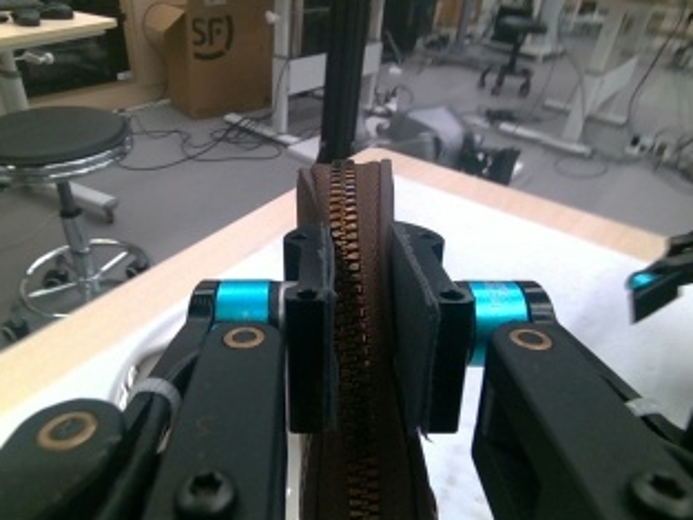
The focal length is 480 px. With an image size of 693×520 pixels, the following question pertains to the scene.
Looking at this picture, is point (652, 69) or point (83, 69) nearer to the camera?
point (83, 69)

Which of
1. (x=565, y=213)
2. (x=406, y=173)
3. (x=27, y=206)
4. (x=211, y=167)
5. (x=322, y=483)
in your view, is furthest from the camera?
(x=211, y=167)

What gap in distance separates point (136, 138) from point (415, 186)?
205.3 cm

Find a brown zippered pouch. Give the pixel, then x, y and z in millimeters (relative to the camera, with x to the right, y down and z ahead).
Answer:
[350, 286], at (1, 6, 107)

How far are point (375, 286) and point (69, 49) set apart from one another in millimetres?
2740

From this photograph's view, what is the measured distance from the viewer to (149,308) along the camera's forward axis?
0.39 metres

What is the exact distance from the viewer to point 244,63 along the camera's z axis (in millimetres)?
2529

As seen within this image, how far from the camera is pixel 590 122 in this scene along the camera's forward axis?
10.153ft

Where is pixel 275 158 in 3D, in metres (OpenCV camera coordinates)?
(-0.333, -0.475, 2.227)

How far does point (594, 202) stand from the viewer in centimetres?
225.9

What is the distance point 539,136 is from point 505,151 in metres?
0.91

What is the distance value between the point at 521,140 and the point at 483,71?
1193mm

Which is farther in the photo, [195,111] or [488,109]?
[488,109]

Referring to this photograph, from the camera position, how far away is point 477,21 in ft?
13.32

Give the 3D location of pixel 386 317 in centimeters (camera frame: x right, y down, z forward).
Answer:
(0.8, 1.2, 10.4)

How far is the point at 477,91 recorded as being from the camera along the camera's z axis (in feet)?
11.51

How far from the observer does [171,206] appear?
177.4 cm

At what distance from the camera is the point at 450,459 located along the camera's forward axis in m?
0.30
